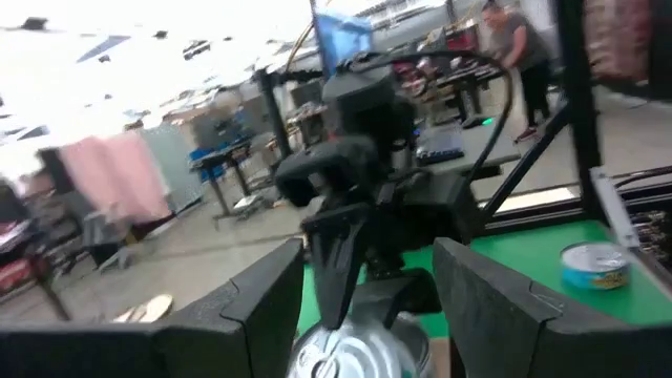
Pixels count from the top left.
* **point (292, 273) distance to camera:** 0.085m
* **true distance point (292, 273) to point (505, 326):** 0.049m
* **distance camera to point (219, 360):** 0.047m
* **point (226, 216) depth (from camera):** 5.069m
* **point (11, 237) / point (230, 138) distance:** 2.657m
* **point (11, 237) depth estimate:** 2.462m
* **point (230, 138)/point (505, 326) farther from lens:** point (230, 138)
